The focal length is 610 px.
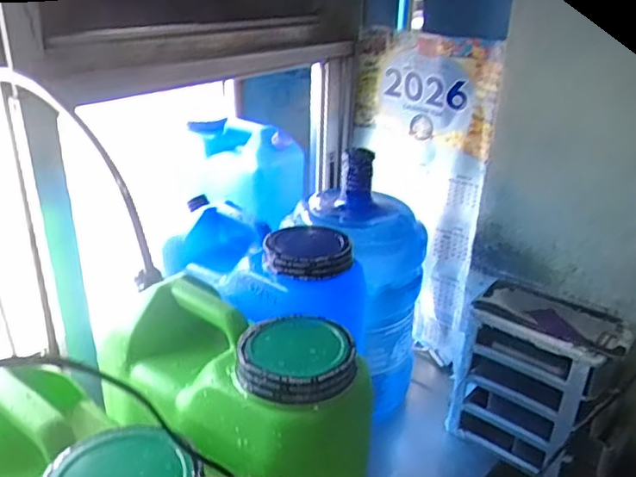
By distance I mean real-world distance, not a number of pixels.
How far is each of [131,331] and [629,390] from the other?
2.477ft

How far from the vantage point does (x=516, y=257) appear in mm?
1095

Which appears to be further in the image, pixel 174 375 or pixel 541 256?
pixel 541 256

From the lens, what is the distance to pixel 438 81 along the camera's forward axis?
1135 millimetres

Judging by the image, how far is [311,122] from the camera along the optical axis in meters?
1.37

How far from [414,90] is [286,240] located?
1.719 feet

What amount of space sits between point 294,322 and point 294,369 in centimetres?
8.2

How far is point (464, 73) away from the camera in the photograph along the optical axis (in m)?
1.08

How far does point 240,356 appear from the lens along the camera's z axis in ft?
1.95

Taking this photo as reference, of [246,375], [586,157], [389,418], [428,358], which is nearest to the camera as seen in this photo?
[246,375]

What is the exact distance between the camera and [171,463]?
46.3 centimetres

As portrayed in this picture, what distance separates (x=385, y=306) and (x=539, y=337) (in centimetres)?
25.0

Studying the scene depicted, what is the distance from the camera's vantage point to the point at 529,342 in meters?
0.96

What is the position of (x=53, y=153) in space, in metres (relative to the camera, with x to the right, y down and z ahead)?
(-0.356, -0.114, 0.816)

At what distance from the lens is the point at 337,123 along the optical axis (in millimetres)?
1293

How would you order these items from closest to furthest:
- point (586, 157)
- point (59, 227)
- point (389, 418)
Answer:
1. point (59, 227)
2. point (586, 157)
3. point (389, 418)

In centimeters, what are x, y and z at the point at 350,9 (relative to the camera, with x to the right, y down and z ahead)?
(6.5, -45.7, 121.1)

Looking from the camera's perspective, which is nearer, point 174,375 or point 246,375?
point 246,375

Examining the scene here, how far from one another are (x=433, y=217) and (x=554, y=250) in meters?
0.28

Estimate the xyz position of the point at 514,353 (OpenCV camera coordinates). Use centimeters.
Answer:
(32.1, 18.8, 99.2)

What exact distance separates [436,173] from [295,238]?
0.48 m

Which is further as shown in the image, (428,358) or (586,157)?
(428,358)

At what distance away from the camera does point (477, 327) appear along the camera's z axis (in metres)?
1.03
